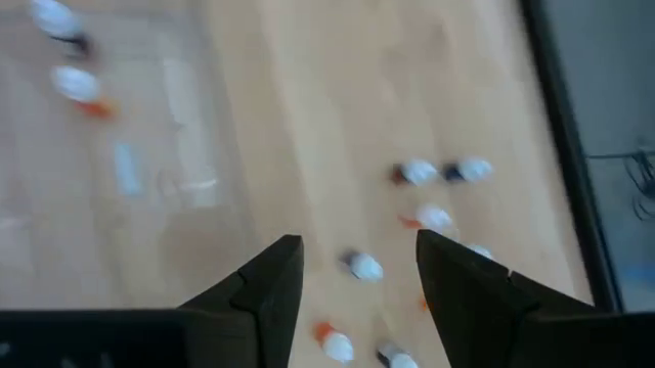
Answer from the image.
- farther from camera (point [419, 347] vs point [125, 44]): point [419, 347]
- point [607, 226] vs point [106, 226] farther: point [607, 226]
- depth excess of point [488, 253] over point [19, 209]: 4.5 inches
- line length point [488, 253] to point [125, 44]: 14.4 inches
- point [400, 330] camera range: 11.3 inches
